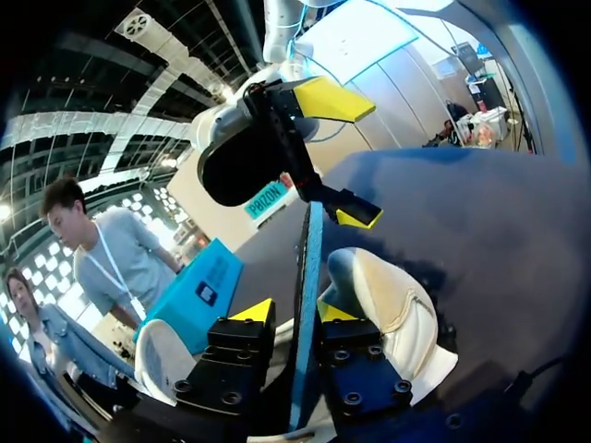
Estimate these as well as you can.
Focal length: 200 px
Input: Please determine how far apart the surface at (429,137) and the surface at (394,95) are. Measure in millimetres.
Output: 697
Input: camera to the surface at (394,95) distance pls
Measure in millimetres.
Output: 1636
Input: Give me the depth of the surface at (248,100). Measure in millimetres.
Output: 132
Input: For this photo, is the surface at (429,137) or the surface at (355,105) closer to the camera?
Output: surface at (355,105)
Input: depth check: the surface at (368,155) vs the surface at (186,204), which is farther
Output: surface at (186,204)
Input: How far into the scene is the surface at (349,220), counting from the camera? Measure in millimetres.
Output: 162
Input: From the surface at (186,204), how far is the surface at (349,220)? Measure in millimetres.
Output: 2717
